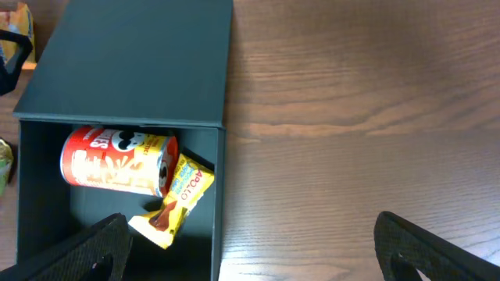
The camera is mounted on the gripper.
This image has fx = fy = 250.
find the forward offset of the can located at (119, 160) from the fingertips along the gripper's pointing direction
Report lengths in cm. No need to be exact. 15
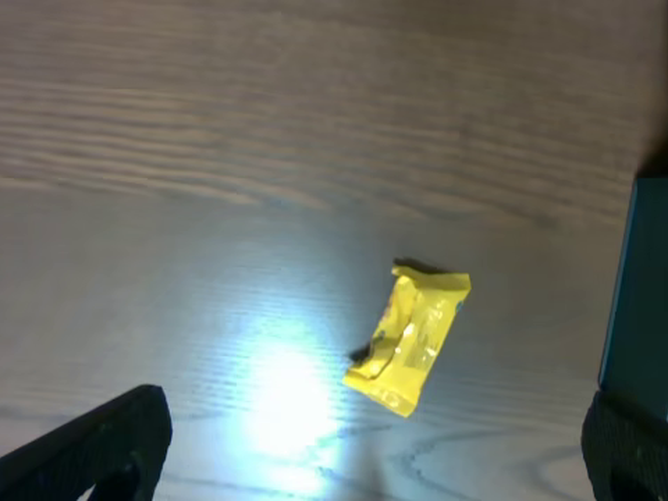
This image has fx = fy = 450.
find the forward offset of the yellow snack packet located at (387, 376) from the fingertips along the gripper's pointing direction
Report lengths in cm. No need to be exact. 20
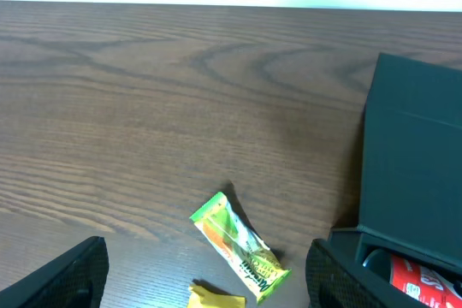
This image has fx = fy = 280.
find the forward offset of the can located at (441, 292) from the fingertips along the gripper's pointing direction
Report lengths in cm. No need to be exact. 8
